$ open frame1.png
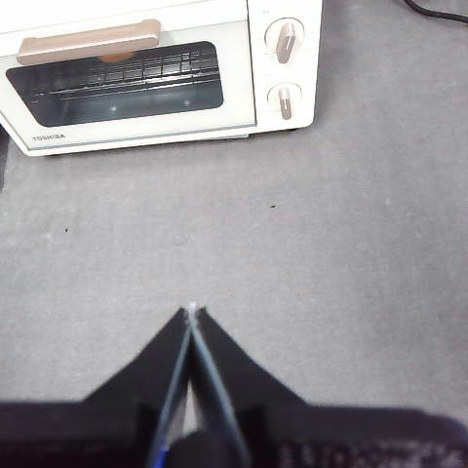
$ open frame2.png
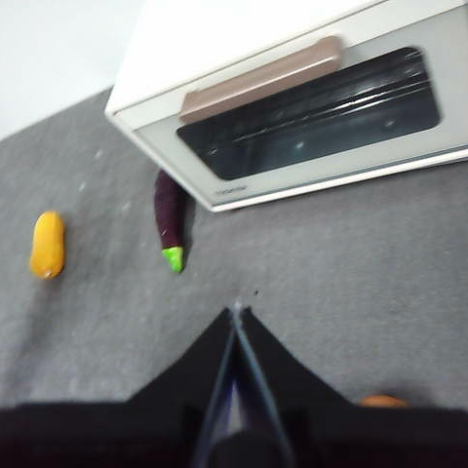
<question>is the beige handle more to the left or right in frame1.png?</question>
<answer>left</answer>
